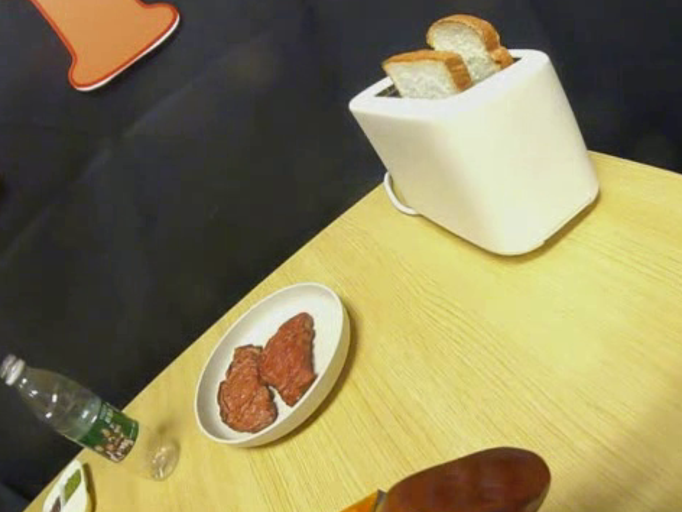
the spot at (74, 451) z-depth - 26.3 in
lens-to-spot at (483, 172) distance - 12.0 in
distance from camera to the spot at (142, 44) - 20.0 in
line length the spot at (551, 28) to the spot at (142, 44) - 24.0 in
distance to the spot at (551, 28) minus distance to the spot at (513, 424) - 14.2 in
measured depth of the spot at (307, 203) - 26.3 in
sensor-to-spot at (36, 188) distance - 20.4 in
